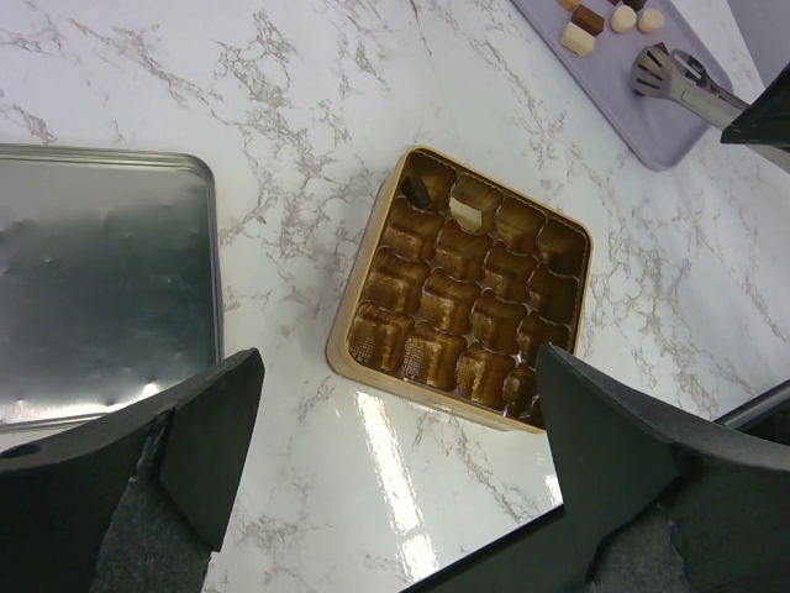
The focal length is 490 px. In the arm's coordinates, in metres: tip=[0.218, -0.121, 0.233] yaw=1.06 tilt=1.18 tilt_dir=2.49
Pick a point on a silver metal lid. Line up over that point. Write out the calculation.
Silver metal lid: at (99, 284)
Going straight down, the gripper lands at: (297, 403)
Gap right in the picture ≈ -0.138 m
Gap up in the picture ≈ 0.075 m
Picture right, in the arm's axes = (cos(yaw), sin(yaw)) = (cos(1.06), sin(1.06)) = (0.489, 0.872)
Picture up, in the arm's axes = (-sin(yaw), cos(yaw)) = (-0.872, 0.489)
Move = gap right × picture right + gap up × picture up = -0.138 × (0.489, 0.872) + 0.075 × (-0.872, 0.489) = (-0.133, -0.084) m
New position = tip + move = (0.218, -0.121) + (-0.133, -0.084) = (0.085, -0.205) m
Distance to move = √((-0.133)² + (-0.084)²) = 0.157 m
Lined up to begin with (within 0.02 m)? 0.157 ≥ 0.02, so no
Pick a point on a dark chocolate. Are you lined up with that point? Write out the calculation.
Dark chocolate: at (416, 192)
Going straight down, the gripper lands at: (297, 403)
Gap right in the picture ≈ 0.080 m
Gap up in the picture ≈ 0.166 m
Picture right, in the arm's axes = (cos(yaw), sin(yaw)) = (cos(1.06), sin(1.06)) = (0.489, 0.872)
Picture up, in the arm's axes = (-sin(yaw), cos(yaw)) = (-0.872, 0.489)
Move = gap right × picture right + gap up × picture up = 0.080 × (0.489, 0.872) + 0.166 × (-0.872, 0.489) = (-0.106, 0.151) m
New position = tip + move = (0.218, -0.121) + (-0.106, 0.151) = (0.112, 0.030) m
Distance to move = √((-0.106)² + 0.151²) = 0.184 m
Lined up (within 0.02 m)? 0.184 ≥ 0.02, so no
